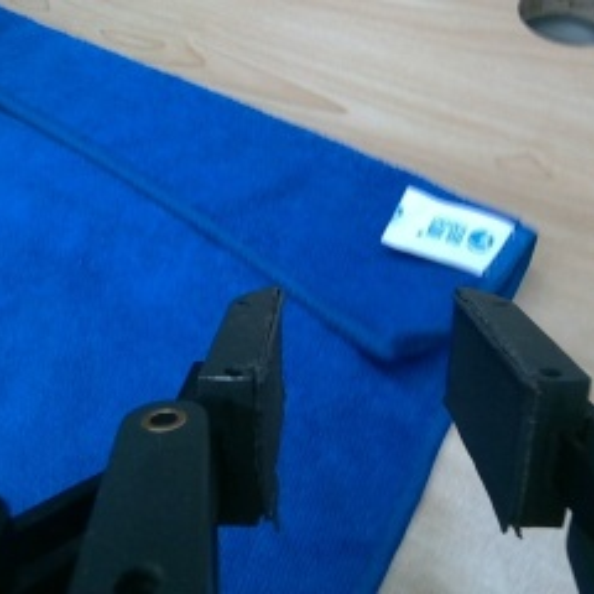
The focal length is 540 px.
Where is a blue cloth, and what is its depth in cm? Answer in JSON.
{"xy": [50, 201], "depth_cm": 20.4}
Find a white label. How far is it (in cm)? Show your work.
Pixel: (444, 231)
Endpoints: (394, 215), (500, 249)
Size in pixels = sqrt((500 - 394)**2 + (249 - 215)**2) = 111 px
Real size ~ 3.4 cm
Distance from the camera = focal length * real size / size in pixels = 540 * 3.4 / 111 = 16.5 cm
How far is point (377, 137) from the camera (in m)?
0.212
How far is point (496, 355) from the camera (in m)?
0.080
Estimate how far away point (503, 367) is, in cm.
7.8
